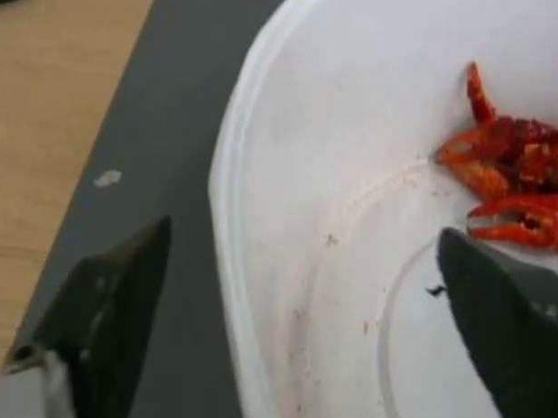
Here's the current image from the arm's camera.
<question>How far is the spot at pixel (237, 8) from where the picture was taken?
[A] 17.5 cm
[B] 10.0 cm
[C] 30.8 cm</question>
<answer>C</answer>
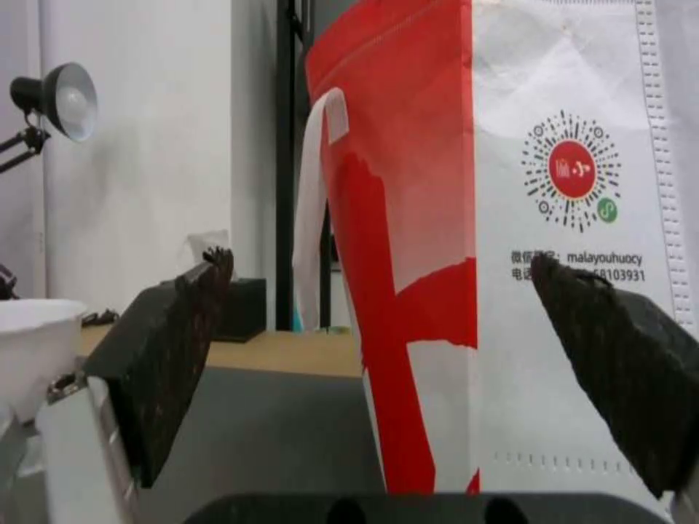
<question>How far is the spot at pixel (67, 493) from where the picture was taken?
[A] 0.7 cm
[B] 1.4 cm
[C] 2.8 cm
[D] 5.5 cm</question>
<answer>D</answer>
